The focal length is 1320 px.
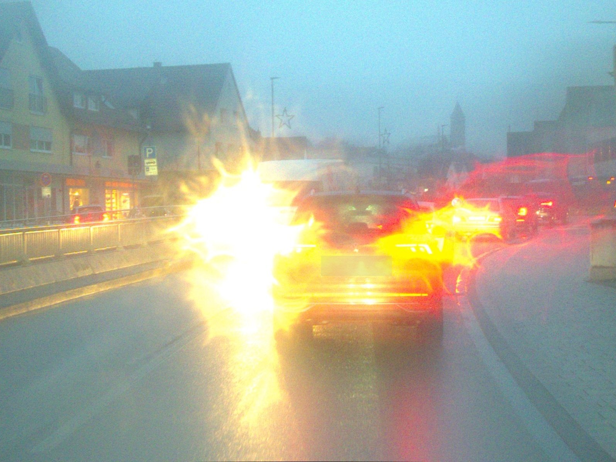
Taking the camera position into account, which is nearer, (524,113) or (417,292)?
(417,292)

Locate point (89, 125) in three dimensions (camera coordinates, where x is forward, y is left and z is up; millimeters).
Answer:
(78773, 13066, 6270)

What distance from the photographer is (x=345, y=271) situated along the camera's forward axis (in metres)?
13.1

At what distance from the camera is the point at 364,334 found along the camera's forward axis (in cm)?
1300

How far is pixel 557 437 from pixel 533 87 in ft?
48.6

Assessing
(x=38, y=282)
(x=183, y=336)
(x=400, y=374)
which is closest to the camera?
(x=400, y=374)

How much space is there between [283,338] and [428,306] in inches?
58.0

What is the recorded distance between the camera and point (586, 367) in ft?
39.2

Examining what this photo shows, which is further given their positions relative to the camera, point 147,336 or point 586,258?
point 586,258

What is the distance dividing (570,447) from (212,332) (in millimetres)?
7782

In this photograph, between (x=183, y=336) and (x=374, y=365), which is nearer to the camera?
(x=374, y=365)

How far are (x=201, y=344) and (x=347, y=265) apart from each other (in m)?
2.13

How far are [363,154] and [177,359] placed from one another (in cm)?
275

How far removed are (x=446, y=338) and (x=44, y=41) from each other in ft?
208

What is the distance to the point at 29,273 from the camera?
71.6 ft

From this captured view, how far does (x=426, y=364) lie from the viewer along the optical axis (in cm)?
1287

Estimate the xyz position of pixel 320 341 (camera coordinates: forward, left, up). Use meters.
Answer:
(13.15, -0.13, -1.09)

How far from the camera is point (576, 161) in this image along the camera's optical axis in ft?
75.2

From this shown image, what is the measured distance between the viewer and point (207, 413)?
9.71m

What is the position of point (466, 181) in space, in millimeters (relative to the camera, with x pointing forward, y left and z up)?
(58413, -7010, 2181)

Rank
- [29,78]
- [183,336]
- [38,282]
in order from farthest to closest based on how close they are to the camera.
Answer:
1. [29,78]
2. [38,282]
3. [183,336]

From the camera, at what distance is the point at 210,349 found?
46.2 feet

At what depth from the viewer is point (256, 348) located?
44.1 feet
